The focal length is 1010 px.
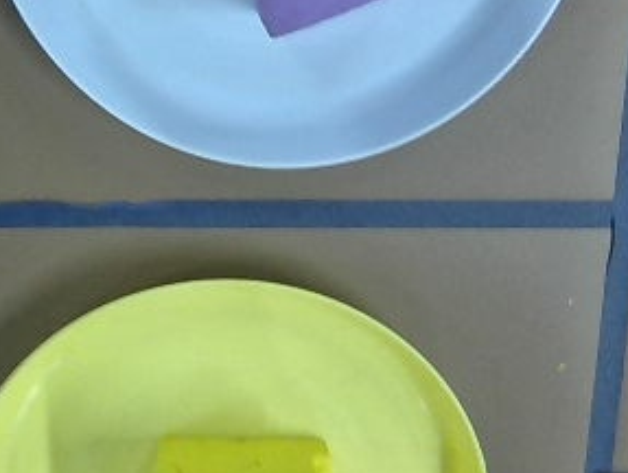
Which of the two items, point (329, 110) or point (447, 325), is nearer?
point (329, 110)

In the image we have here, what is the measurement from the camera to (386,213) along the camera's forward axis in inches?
14.34

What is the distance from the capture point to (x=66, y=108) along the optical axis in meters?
0.336

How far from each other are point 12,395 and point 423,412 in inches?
5.89

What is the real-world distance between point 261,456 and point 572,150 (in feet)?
0.508

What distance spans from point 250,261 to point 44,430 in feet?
0.322

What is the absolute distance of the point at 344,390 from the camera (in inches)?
14.99

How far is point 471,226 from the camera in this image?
0.370 meters

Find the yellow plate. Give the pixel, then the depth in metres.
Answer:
[60,421], 0.371 metres

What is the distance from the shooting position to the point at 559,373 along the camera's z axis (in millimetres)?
395

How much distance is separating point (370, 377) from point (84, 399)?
105 millimetres

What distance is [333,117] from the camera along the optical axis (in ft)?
1.131

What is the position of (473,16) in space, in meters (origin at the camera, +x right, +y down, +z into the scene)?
(0.053, -0.073, 0.340)

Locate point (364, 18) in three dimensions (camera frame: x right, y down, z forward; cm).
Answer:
(1.7, -7.3, 33.6)

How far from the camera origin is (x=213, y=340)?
369 mm

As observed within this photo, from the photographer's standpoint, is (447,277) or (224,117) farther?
(447,277)

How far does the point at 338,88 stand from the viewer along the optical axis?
343 mm
